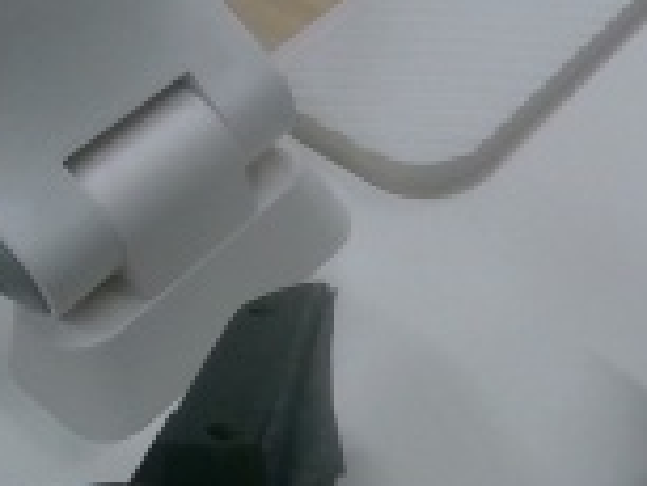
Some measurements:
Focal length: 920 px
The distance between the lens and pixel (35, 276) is 4 in.
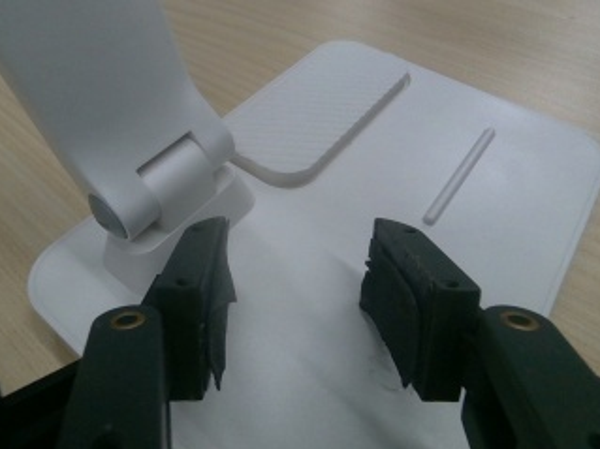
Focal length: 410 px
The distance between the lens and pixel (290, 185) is 5 in.
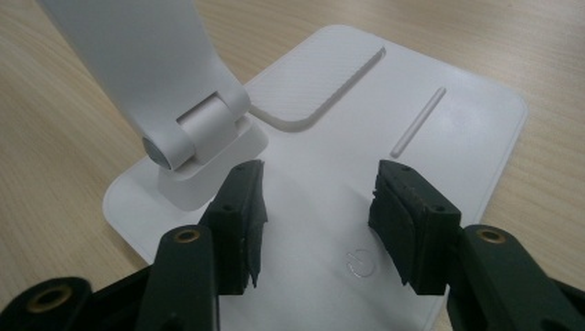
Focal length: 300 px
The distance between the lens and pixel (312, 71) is 6 in.
